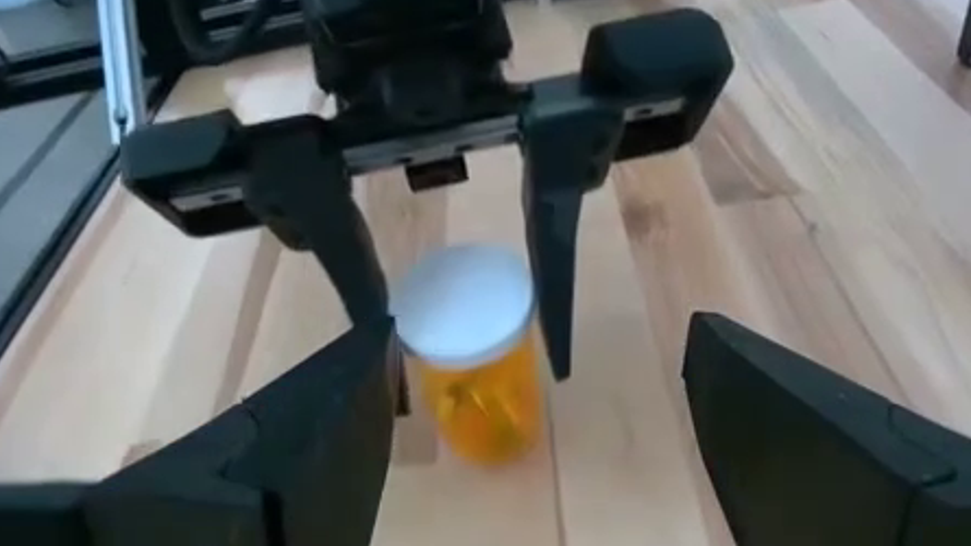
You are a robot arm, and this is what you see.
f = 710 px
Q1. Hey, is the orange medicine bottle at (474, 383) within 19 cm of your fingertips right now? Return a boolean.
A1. true

